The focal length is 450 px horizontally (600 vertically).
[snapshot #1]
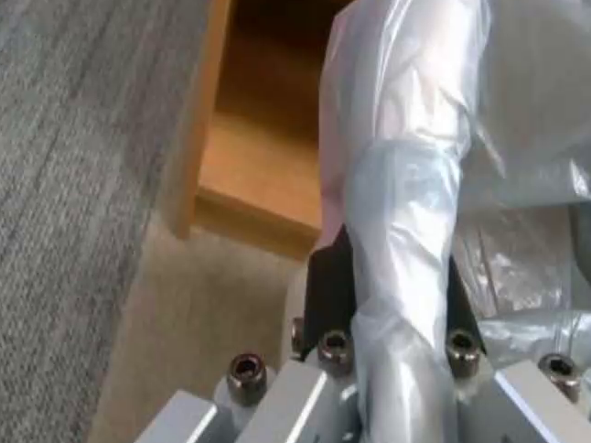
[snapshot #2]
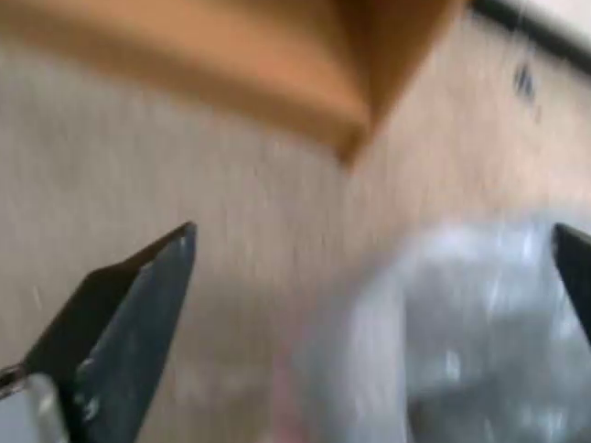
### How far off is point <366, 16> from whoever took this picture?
From the lens, point <366, 16> is about 0.505 meters away.

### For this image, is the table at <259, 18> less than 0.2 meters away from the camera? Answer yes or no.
no

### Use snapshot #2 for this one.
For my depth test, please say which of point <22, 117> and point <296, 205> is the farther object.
Looking at point <22, 117> and point <296, 205>, the one further back is point <296, 205>.

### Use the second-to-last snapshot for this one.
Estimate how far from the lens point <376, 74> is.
Looking through the camera, point <376, 74> is about 0.111 meters away.

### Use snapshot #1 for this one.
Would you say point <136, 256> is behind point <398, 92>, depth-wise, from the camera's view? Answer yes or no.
yes

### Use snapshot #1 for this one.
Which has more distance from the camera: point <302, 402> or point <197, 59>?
As for point <197, 59> and point <302, 402>, the farther away is point <197, 59>.

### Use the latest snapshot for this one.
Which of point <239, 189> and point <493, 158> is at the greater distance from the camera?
Between point <239, 189> and point <493, 158>, the more distant from the lens is point <493, 158>.

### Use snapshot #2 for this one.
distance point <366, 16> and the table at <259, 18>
Going straight from point <366, 16> to the table at <259, 18> covers 0.131 meters.

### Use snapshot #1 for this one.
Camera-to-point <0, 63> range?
Point <0, 63> sits 0.493 meters from the camera.

